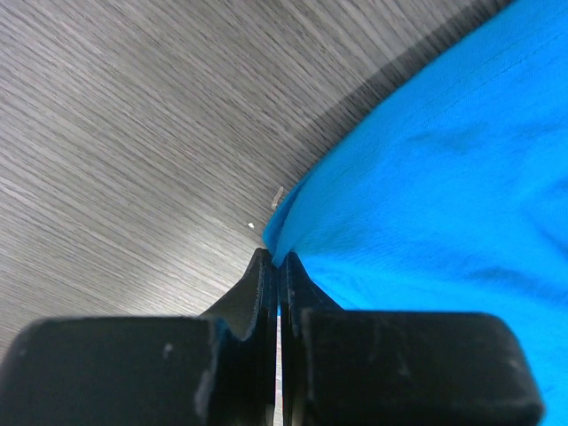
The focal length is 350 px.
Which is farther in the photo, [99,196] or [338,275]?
[338,275]

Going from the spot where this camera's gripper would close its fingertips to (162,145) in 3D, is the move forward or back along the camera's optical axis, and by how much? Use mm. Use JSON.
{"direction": "back", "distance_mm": 21}

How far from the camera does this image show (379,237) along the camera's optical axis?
0.497ft

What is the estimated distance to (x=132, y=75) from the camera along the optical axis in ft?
0.37

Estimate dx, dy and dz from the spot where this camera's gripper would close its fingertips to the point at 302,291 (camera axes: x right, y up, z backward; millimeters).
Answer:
(8, -3, 54)

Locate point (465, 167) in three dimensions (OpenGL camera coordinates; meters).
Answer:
(0.071, 0.019, -0.135)

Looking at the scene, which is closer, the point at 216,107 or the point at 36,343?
the point at 36,343

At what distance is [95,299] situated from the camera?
0.17m

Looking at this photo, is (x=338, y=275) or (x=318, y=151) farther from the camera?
(x=338, y=275)

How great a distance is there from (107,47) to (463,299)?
187 millimetres

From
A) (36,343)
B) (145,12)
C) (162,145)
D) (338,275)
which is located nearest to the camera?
(36,343)

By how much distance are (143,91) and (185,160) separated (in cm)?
2.7

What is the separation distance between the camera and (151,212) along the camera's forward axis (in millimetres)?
145

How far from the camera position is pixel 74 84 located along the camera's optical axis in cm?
11.5

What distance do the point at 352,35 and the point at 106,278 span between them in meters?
0.15

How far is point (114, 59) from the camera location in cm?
11.1

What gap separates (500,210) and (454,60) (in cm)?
7.0

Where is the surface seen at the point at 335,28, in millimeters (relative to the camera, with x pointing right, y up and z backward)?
(16, 58, -108)

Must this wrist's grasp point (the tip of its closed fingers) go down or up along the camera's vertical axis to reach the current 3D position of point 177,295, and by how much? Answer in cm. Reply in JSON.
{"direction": "down", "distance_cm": 2.2}

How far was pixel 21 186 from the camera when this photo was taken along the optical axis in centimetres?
13.6

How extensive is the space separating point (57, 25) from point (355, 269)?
0.462ft

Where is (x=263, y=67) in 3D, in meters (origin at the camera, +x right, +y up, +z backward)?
(-0.007, 0.048, -0.114)

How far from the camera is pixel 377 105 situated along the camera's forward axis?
12.2cm

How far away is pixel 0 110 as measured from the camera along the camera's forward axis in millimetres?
119

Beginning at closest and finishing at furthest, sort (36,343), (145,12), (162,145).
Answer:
1. (36,343)
2. (145,12)
3. (162,145)

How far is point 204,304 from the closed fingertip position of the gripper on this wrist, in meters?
0.05

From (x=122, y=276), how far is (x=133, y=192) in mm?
49
